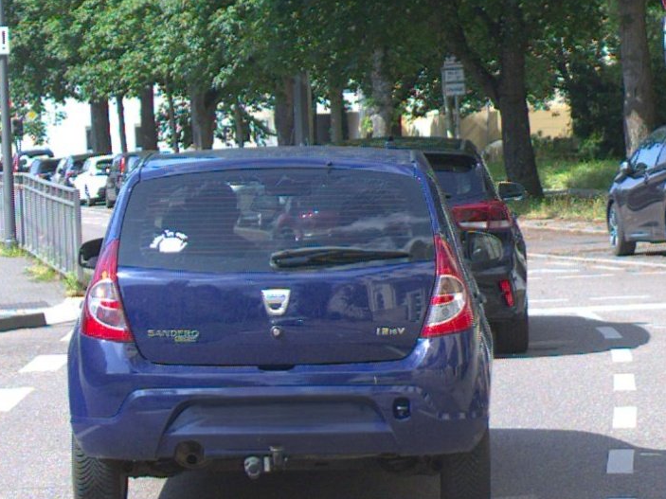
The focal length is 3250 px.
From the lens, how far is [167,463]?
12.7 m

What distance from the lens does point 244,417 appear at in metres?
12.6

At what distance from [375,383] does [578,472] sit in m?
2.63

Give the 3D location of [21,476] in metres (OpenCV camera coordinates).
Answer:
(-1.46, 1.06, 15.21)

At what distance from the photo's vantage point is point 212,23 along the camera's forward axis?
76.2 meters

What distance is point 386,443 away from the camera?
12617 millimetres

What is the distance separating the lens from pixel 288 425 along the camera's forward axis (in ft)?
41.7

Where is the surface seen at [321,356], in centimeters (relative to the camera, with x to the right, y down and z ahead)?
(-4, 41, 1264)

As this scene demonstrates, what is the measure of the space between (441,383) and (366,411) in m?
0.32

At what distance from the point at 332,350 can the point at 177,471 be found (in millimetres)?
1028

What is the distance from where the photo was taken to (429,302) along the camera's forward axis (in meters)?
12.7

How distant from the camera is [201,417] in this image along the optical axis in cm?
1248

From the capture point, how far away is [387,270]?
12.6m

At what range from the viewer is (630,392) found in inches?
737

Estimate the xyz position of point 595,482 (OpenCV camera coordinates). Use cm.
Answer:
(119, 105, 1474)
